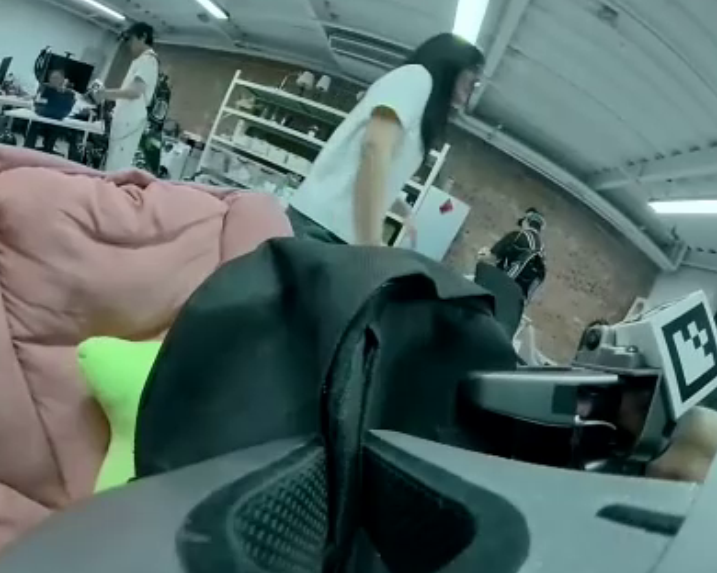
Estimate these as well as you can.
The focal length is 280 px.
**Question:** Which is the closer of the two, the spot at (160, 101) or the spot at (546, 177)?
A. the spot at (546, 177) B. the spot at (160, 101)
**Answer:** B. the spot at (160, 101)

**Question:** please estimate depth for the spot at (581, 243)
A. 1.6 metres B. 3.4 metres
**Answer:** B. 3.4 metres

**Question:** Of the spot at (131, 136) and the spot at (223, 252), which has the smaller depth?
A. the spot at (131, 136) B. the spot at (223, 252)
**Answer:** B. the spot at (223, 252)

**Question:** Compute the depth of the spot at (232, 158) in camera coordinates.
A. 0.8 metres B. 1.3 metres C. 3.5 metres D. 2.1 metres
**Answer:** C. 3.5 metres

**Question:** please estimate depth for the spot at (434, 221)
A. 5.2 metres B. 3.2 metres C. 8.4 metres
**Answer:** B. 3.2 metres

